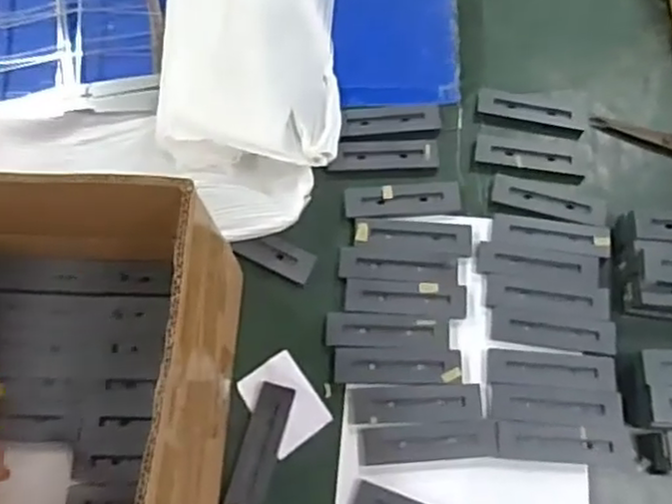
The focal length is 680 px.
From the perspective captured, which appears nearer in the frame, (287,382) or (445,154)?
(287,382)

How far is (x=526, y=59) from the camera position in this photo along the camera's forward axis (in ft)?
2.29

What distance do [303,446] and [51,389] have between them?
211mm

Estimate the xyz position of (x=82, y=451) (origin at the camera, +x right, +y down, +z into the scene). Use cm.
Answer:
(-20.1, 15.7, 57.0)

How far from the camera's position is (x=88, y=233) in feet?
1.95

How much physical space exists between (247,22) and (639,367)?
49.4cm

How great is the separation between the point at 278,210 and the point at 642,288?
1.086 ft

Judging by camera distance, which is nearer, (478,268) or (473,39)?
(478,268)

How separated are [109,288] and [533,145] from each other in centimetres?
41.8

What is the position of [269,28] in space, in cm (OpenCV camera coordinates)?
(-6.8, -23.1, 69.0)

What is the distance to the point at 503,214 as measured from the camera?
25.32 inches

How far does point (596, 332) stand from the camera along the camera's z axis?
0.60m

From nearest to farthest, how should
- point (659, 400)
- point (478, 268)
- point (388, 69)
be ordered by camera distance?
point (659, 400)
point (478, 268)
point (388, 69)

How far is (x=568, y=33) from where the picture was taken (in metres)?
0.71

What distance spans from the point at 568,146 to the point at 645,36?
0.557 ft

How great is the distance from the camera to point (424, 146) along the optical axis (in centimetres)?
66.5

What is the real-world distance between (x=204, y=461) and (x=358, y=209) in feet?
0.85

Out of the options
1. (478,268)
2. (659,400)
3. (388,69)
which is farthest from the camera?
(388,69)

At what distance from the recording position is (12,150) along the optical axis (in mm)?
652

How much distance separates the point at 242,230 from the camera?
62.6 centimetres

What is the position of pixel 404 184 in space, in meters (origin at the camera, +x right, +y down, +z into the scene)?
(0.068, -0.067, 0.654)

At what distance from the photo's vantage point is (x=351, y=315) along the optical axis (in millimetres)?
616

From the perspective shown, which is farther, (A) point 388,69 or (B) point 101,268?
(A) point 388,69
